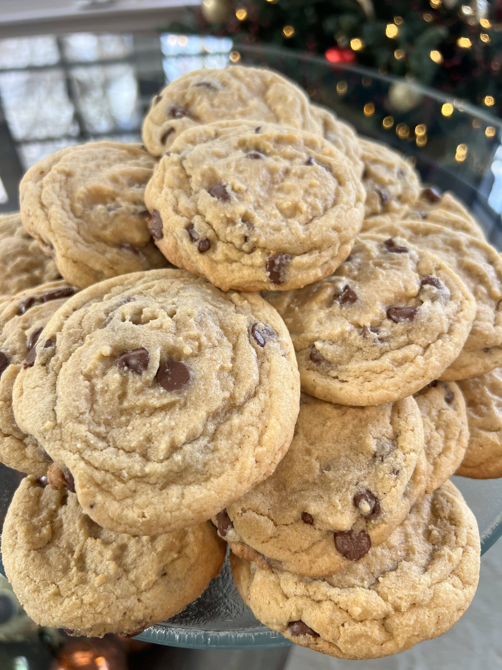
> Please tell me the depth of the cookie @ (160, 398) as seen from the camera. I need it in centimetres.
19 cm
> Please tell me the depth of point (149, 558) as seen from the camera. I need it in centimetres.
20 cm
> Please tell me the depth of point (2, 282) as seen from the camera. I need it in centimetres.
25 cm
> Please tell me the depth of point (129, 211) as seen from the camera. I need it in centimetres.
24 cm
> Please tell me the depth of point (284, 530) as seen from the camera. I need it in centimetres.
20 cm
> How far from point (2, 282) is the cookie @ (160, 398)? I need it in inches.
4 in
